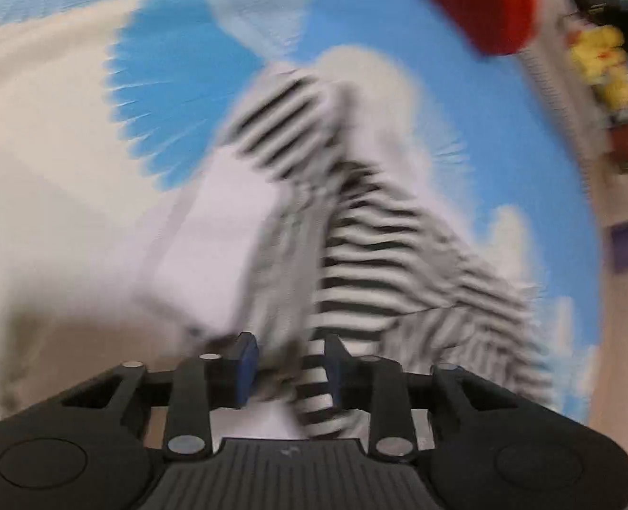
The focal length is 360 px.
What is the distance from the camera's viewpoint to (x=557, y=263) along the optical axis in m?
0.589

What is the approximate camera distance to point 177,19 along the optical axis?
21.7 cm

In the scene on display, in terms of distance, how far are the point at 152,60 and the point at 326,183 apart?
16.1cm

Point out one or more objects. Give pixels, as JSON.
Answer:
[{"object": "black-and-white striped garment", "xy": [378, 243]}]

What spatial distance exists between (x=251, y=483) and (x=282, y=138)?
0.787ft

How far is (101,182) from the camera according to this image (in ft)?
0.583

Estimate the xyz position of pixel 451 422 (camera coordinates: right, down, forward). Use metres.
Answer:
(0.032, 0.038, 0.070)

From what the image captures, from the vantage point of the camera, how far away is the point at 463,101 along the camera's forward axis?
0.456 metres

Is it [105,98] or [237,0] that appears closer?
[105,98]

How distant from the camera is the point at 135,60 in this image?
19.6cm

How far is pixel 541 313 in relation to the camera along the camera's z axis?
1.647ft

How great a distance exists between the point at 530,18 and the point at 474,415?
703 millimetres

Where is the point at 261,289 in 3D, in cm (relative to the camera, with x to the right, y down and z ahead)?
(-3.3, 2.2, 22.2)

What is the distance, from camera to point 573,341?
24.10 inches

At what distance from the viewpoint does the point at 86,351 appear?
0.521 feet

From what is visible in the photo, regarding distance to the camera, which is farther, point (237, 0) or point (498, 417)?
point (237, 0)

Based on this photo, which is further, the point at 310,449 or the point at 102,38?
the point at 102,38

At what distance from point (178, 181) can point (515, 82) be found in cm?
79.8
